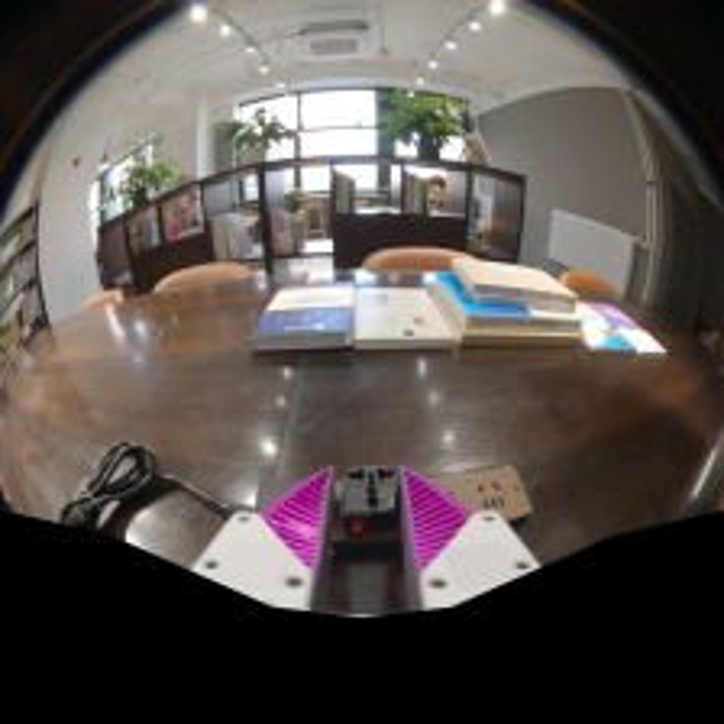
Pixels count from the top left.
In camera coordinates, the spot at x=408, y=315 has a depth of 48.2 cm.
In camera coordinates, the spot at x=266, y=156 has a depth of 131.4 cm.
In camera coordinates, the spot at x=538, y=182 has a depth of 297.2 cm.
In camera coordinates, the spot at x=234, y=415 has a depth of 31.1 cm.
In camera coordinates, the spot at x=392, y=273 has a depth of 75.7 cm.
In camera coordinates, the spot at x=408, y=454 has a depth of 26.7 cm.
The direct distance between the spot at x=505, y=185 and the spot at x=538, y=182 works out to 265.3 cm.
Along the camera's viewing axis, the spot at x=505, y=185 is 151.0 cm out.
